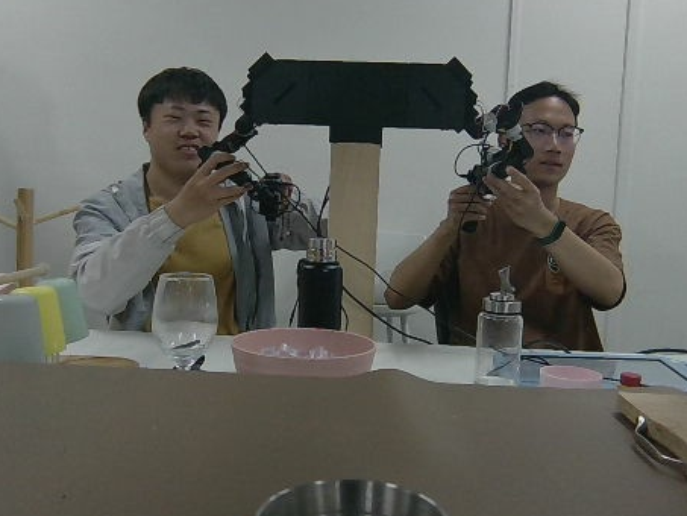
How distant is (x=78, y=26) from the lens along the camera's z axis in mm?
2594

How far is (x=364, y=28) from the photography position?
2.617 m

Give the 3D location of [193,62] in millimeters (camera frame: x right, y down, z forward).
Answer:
(-560, -727, 2615)

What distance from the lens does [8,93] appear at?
2610 mm

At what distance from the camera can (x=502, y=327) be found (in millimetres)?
940

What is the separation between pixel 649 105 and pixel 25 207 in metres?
2.301

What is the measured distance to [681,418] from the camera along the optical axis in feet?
1.960

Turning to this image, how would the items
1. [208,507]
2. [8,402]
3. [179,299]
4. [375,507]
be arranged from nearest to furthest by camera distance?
1. [375,507]
2. [208,507]
3. [8,402]
4. [179,299]

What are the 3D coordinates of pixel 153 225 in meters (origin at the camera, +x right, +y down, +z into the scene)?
(-0.350, -0.060, 1.295)

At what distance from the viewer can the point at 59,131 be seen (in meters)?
2.625

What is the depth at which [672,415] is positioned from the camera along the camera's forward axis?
60.1 centimetres

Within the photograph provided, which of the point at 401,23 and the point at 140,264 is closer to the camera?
the point at 140,264

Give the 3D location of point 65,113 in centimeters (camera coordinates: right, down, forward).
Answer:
(-103.9, -54.3, 262.0)

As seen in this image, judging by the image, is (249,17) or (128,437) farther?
(249,17)

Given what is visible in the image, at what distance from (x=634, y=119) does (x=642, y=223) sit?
1.283 ft

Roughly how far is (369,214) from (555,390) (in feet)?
2.176

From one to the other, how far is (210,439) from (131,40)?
2365 millimetres

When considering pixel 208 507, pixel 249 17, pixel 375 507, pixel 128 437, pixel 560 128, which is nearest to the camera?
pixel 375 507

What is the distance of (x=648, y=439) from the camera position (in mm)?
586

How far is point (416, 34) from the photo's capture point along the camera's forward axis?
262.2cm

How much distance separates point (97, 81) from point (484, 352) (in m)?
2.142

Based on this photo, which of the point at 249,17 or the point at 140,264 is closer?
the point at 140,264

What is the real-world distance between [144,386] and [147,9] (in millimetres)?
2238
